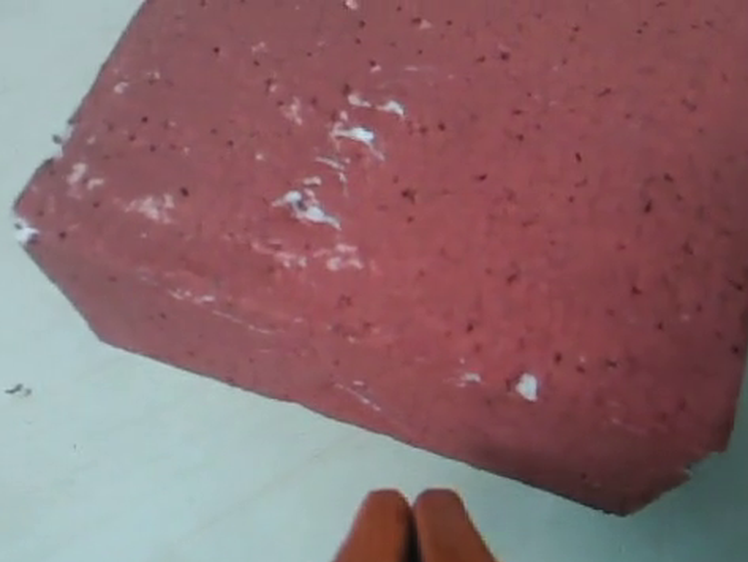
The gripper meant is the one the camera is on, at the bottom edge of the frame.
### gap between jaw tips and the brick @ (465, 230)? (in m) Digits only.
0.053

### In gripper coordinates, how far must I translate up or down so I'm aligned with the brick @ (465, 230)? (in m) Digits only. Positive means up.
0.044

